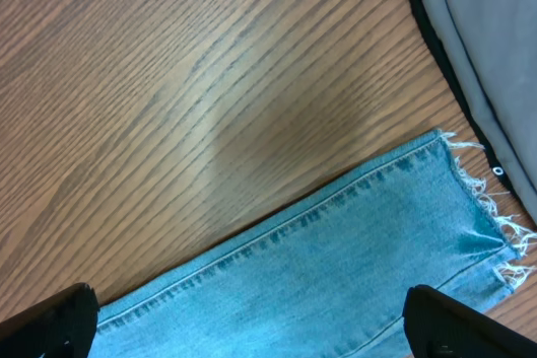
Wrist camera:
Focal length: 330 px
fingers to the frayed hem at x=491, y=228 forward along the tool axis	16 cm.
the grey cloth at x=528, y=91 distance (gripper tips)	27 cm.
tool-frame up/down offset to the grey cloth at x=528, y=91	Up by 3 cm.
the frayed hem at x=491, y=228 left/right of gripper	Right.
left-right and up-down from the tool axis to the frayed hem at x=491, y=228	Right by 20 cm / down by 8 cm.
